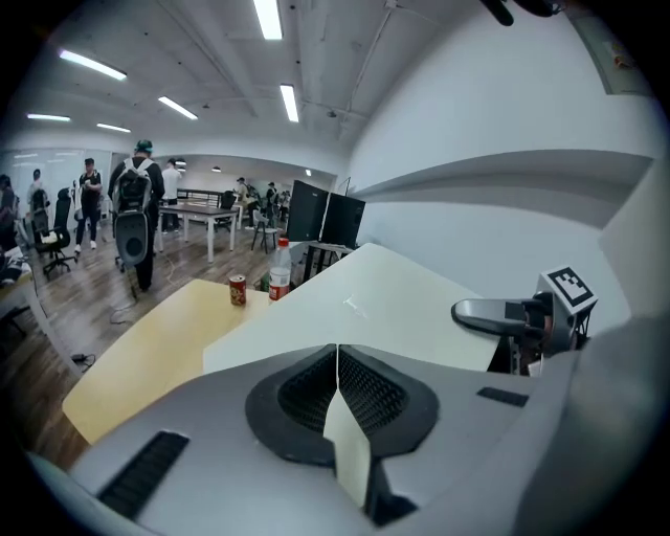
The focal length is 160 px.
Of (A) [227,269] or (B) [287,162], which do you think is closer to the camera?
(A) [227,269]

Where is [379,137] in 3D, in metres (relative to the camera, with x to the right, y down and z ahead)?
(0.579, -1.722, 1.715)

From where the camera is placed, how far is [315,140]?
11.592 ft

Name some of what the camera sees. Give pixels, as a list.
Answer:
- folder [357,307]

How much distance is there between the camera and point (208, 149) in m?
3.088

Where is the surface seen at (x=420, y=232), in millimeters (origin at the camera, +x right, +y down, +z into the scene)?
(604, -244, 1040)

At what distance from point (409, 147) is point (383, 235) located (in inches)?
33.82

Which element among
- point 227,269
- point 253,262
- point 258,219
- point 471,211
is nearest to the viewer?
point 471,211

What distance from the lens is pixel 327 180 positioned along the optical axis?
4.326m

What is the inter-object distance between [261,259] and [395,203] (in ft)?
7.391

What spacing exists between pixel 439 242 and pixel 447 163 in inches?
17.61

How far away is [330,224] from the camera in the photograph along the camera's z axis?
1.472m

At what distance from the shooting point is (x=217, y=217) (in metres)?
1.918

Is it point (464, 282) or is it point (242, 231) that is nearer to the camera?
point (464, 282)

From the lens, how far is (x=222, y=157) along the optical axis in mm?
3521

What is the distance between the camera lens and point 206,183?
3776 mm

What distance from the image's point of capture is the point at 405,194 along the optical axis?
1278 mm

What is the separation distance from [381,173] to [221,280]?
2230 millimetres
